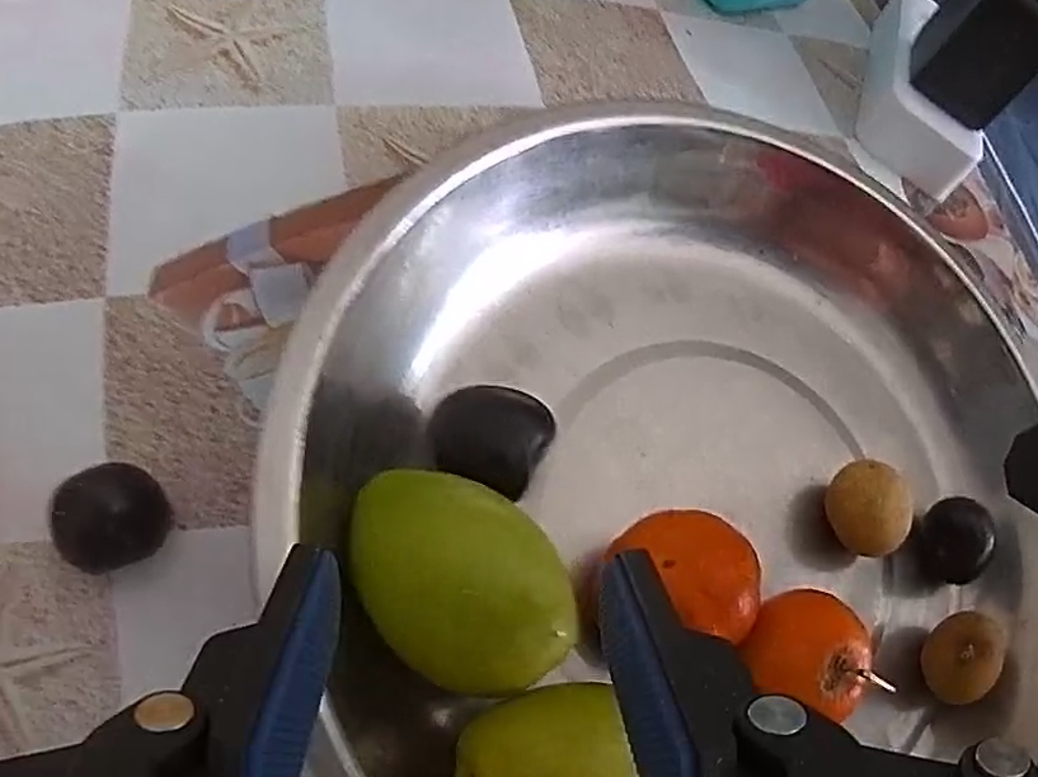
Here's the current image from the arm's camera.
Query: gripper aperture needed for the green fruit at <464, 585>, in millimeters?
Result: Somewhere near 37 millimeters.
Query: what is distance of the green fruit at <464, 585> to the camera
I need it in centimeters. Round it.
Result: The green fruit at <464, 585> sits about 14 centimeters away.
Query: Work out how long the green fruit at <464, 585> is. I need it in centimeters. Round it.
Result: Looks like 5 centimeters.
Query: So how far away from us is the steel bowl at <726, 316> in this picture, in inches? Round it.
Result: It's roughly 9 inches from the lens.
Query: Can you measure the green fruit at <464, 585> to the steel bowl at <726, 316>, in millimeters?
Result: That's roughly 124 millimeters.
